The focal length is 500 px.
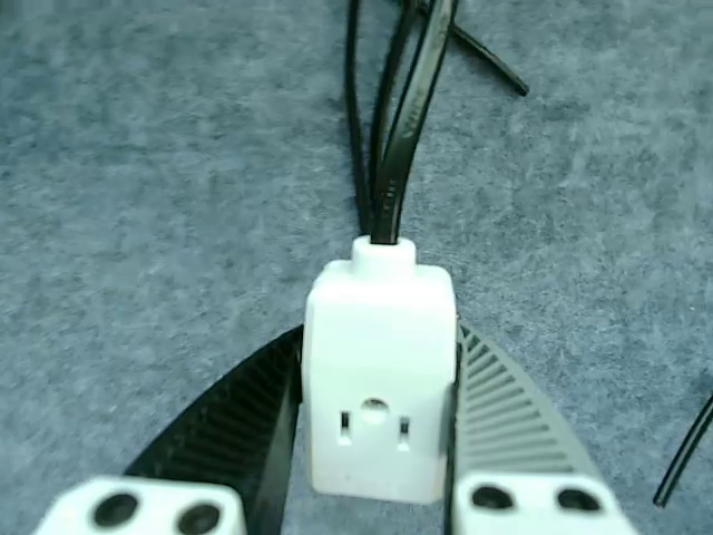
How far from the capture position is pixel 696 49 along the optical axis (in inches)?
6.79

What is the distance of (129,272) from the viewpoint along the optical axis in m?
0.191

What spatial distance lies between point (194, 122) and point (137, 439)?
130mm

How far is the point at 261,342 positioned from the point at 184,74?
102 mm

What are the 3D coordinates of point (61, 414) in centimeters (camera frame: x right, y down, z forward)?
(-12.1, 5.9, 20.5)

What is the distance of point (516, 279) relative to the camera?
192mm

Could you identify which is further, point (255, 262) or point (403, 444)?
point (255, 262)

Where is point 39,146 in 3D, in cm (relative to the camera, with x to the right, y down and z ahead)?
(-11.4, -4.4, 18.0)

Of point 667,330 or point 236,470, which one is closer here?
point 236,470

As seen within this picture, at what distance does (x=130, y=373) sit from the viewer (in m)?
0.201

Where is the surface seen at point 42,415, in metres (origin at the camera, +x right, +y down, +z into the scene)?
(-0.128, 0.059, 0.205)

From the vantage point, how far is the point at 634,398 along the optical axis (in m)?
0.204

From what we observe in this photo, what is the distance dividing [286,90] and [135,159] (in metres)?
0.060

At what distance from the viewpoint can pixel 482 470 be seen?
0.268 ft

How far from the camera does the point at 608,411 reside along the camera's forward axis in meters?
0.205

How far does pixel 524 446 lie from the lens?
0.286 feet

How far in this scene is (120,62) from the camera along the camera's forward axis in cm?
17.3

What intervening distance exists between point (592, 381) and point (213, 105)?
0.179 m

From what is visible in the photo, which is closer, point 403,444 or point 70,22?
point 403,444

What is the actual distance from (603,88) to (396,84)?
72 millimetres

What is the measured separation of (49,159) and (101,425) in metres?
0.106
